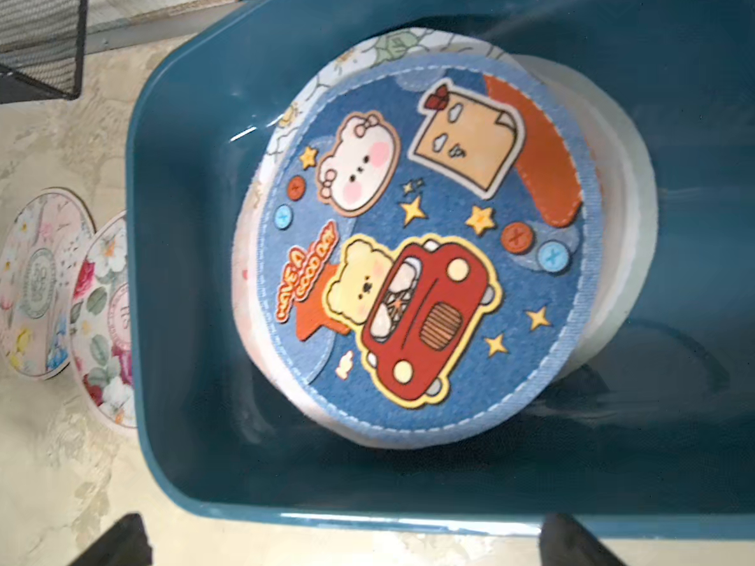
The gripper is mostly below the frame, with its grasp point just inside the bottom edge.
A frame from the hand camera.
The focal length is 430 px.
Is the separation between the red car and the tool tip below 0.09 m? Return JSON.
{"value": false}
